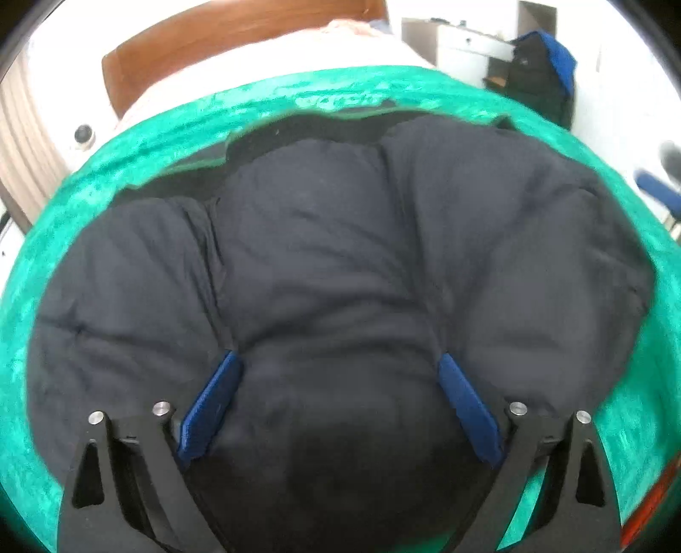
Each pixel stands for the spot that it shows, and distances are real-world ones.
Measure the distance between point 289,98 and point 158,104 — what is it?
3.232ft

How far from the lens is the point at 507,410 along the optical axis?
6.4 centimetres

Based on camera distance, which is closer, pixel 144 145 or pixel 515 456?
pixel 515 456

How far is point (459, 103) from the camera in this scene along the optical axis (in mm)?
394

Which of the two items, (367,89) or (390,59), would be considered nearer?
(367,89)

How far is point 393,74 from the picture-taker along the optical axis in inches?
23.26

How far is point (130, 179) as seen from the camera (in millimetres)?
326

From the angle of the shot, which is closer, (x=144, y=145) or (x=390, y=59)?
(x=144, y=145)

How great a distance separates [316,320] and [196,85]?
1375mm

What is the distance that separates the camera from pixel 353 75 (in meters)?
0.591

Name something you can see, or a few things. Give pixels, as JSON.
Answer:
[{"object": "dark navy puffer jacket", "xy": [341, 272]}, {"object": "green bedspread", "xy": [107, 157]}]

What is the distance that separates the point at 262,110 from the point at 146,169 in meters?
0.247

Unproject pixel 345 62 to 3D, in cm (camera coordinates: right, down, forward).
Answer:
(1.9, -96.0, 84.6)

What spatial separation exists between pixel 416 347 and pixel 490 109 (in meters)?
0.540

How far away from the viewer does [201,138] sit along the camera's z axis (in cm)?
37.2

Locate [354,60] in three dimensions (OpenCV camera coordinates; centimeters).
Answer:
(5.9, -99.0, 85.6)

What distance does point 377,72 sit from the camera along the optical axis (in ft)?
1.990

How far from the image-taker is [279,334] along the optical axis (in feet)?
0.369
